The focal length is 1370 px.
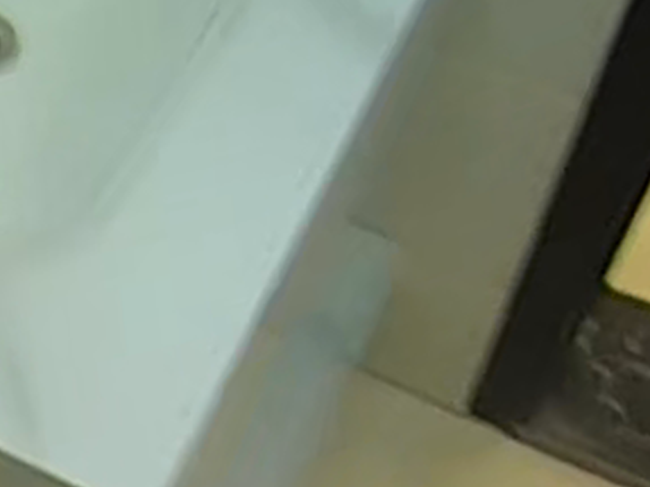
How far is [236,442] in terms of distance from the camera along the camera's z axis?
48.77 inches

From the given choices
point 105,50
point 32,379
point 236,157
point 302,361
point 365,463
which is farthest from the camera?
point 365,463

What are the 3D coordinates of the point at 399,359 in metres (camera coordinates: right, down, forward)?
(0.076, 0.121, 1.495)

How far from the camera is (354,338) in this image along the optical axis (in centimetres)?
142.6

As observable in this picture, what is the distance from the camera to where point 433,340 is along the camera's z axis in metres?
1.476

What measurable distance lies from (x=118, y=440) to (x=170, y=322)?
63 millimetres

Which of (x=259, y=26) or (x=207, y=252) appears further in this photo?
(x=259, y=26)

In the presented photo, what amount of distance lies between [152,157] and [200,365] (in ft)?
0.432

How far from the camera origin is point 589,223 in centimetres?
134.7

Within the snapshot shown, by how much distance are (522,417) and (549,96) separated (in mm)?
521

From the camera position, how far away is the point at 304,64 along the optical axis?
0.759m

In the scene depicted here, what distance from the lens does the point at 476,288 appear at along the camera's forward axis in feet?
4.647

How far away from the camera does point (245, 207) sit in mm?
707

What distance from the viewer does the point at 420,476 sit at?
154.5 centimetres

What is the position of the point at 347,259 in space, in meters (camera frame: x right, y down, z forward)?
(0.020, 0.015, 1.334)

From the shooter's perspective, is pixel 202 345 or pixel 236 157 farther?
pixel 236 157

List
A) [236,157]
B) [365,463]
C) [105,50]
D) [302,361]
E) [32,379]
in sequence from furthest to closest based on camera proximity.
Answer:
1. [365,463]
2. [302,361]
3. [105,50]
4. [236,157]
5. [32,379]

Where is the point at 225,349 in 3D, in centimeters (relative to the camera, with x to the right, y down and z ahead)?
(-4.8, 5.0, 65.7)

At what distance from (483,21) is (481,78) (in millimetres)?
64

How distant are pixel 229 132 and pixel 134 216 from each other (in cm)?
7.3

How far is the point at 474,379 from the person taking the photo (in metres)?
1.555

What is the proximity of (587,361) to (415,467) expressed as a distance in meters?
0.304

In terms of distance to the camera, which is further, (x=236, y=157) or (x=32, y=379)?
(x=236, y=157)
